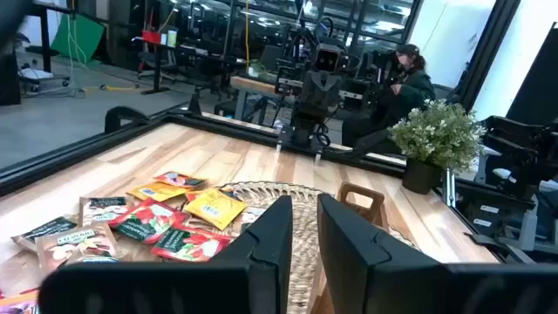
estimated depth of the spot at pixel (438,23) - 3.7 m
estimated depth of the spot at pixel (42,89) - 3.1 m
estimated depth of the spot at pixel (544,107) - 2.3 m
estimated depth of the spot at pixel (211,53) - 4.0 m
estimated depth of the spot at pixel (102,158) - 0.5 m
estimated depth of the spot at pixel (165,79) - 4.5 m
